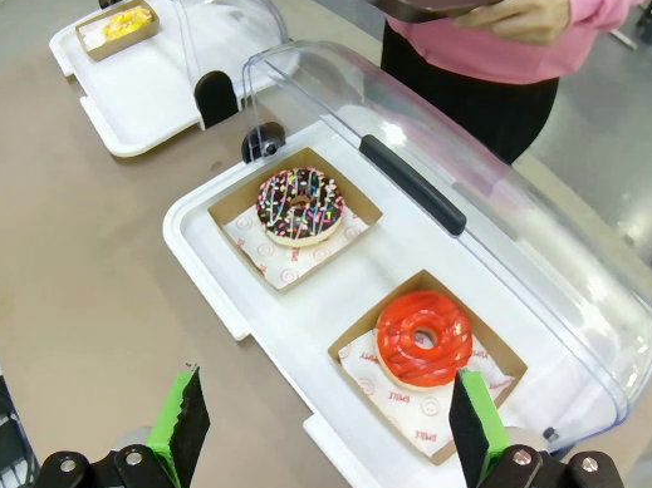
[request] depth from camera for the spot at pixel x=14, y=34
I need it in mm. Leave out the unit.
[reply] 2127
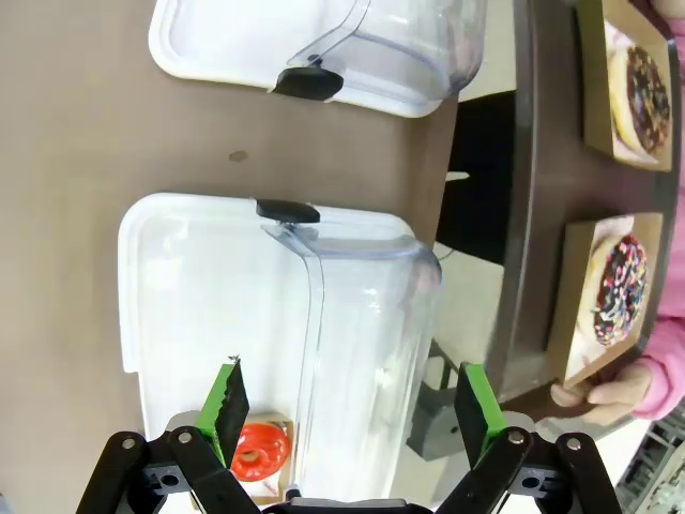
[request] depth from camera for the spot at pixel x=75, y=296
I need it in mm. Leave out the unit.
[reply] 328
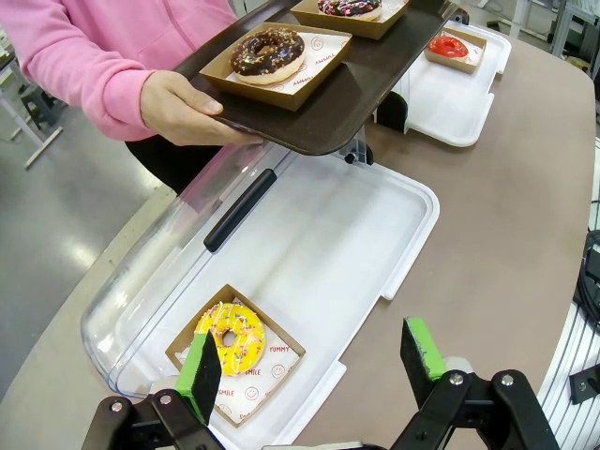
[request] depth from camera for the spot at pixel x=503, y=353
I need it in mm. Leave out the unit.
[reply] 371
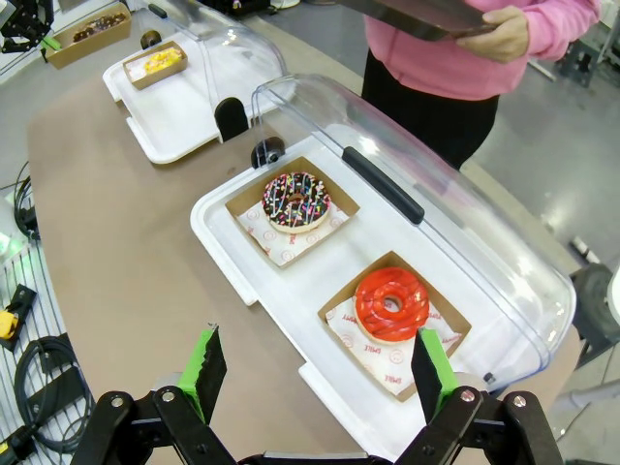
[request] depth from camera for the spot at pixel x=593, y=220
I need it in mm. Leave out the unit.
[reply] 1566
